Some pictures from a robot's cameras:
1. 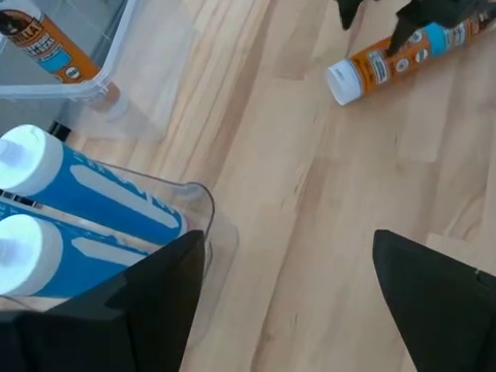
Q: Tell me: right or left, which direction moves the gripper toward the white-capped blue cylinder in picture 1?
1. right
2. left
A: 2
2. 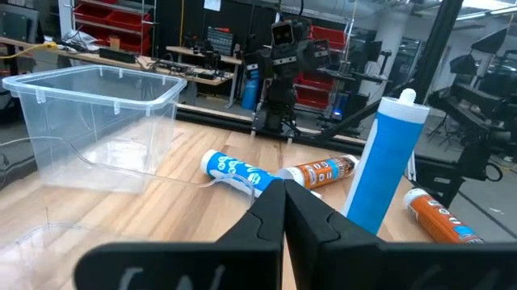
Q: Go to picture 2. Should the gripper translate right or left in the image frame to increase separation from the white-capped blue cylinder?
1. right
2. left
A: 2
